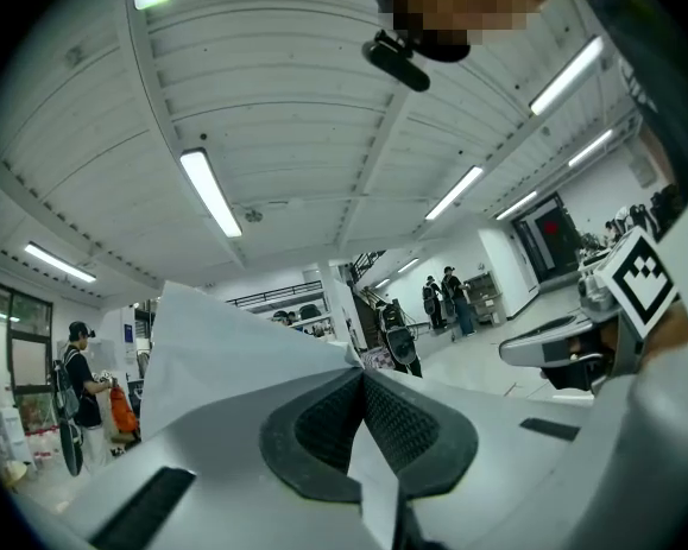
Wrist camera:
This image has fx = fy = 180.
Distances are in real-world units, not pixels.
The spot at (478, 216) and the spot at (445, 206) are 238 centimetres apart.
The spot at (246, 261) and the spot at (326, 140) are 257 centimetres apart.
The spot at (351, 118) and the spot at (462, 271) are 432 centimetres apart.
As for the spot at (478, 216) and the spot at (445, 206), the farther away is the spot at (478, 216).
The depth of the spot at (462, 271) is 413 centimetres.
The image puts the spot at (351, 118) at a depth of 135 centimetres.
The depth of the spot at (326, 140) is 153 centimetres.
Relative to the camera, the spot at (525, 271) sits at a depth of 381 centimetres.
